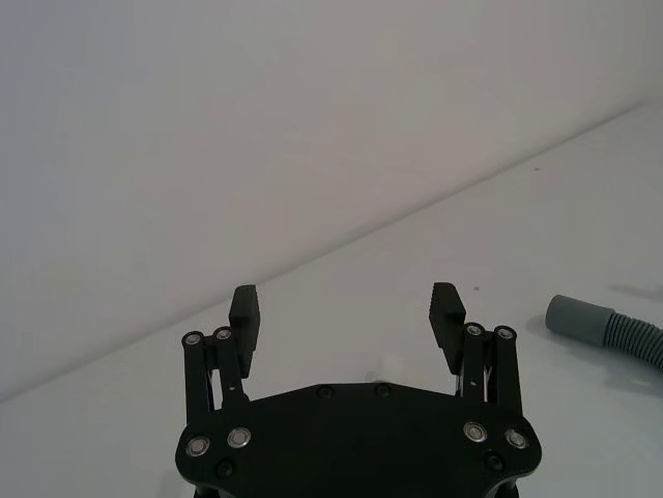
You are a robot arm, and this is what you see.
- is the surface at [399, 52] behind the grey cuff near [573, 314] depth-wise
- Yes.
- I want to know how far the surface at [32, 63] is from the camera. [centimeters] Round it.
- ~28 cm.
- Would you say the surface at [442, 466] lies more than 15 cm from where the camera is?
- No.
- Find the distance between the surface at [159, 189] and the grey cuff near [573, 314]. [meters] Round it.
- ~0.34 m.
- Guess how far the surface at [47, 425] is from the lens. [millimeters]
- ~313 mm.
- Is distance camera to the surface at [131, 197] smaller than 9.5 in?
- No.
